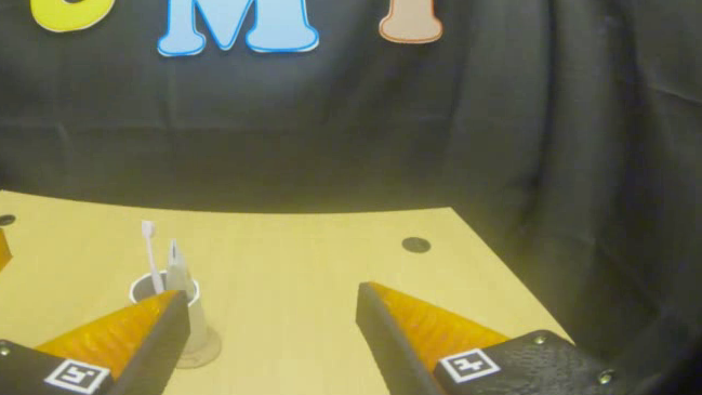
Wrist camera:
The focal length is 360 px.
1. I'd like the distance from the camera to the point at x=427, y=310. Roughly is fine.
14 cm
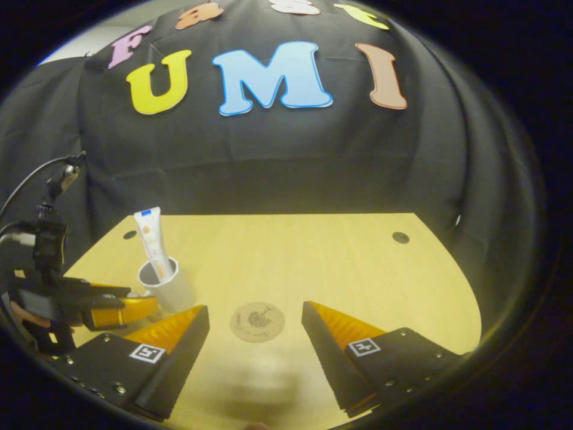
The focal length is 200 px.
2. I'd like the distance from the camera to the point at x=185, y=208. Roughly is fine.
71 cm
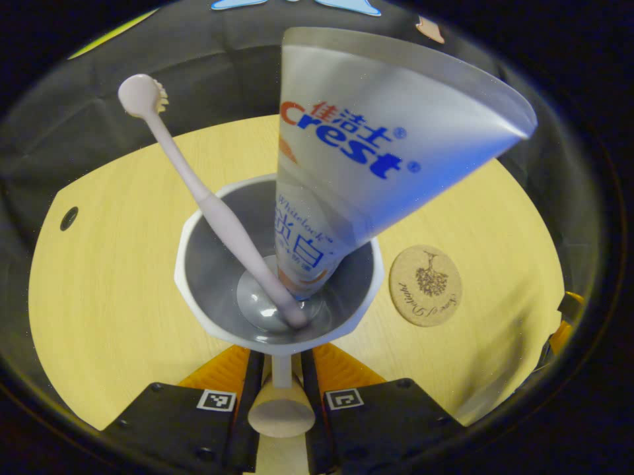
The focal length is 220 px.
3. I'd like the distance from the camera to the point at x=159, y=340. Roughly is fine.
13 cm
